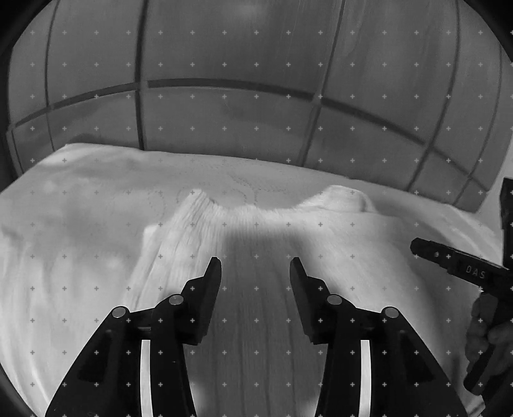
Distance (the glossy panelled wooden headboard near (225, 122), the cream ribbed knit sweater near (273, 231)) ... 0.294 m
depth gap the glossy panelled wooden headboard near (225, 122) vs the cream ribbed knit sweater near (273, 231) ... 0.164 m
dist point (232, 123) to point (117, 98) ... 0.302 m
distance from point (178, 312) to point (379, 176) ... 0.591 m
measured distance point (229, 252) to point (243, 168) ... 0.212 m
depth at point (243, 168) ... 0.373 m
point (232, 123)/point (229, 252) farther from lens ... Point (232, 123)
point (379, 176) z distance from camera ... 0.487 m
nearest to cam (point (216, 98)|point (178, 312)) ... Point (178, 312)
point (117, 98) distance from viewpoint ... 0.325 m
